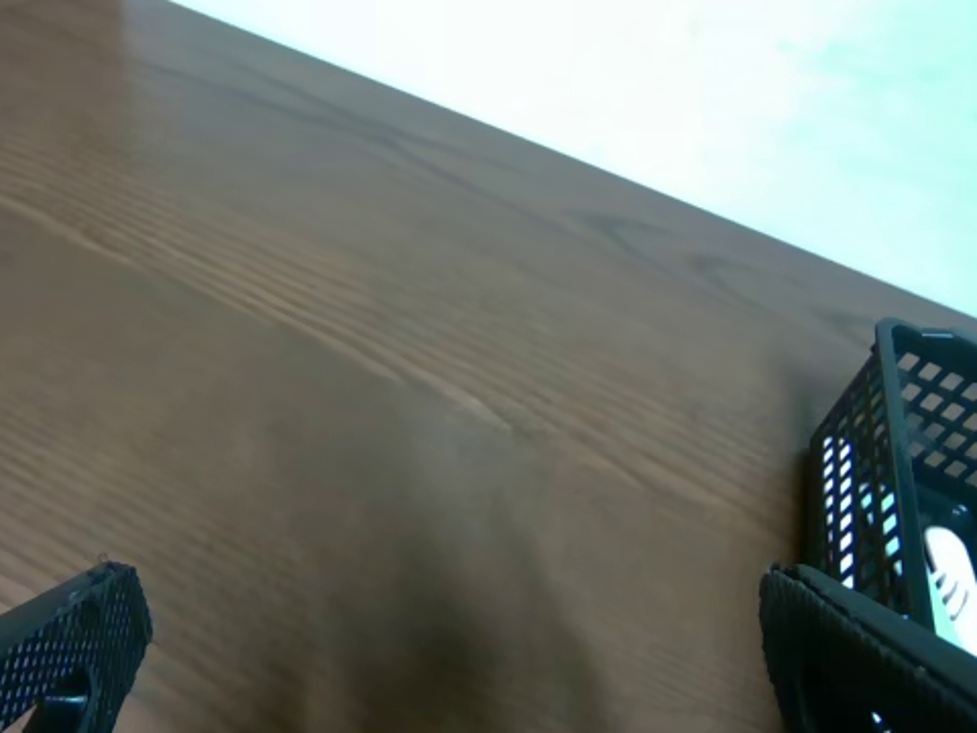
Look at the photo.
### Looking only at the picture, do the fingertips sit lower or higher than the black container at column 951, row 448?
The fingertips are lower in the picture.

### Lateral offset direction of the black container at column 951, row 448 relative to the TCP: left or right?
Looks like right.

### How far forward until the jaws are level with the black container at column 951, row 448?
24 cm.

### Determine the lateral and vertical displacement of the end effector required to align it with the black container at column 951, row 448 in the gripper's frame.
Go 28 cm right and 13 cm down.

